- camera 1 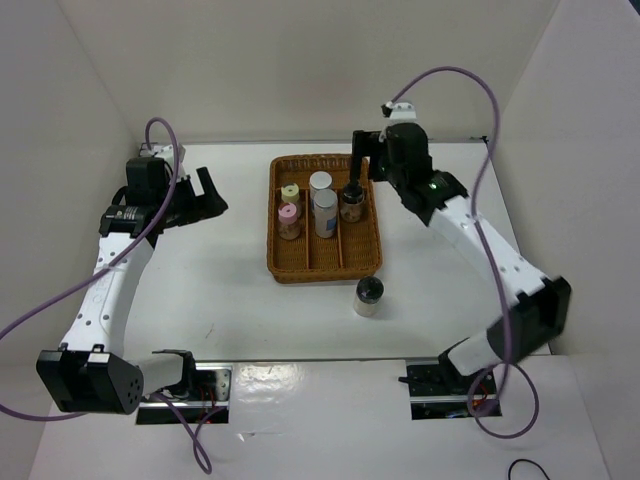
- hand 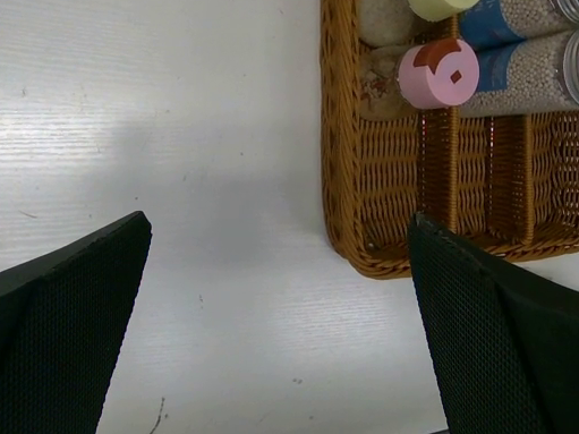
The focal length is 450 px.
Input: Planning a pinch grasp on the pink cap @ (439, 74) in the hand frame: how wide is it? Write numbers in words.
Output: six centimetres
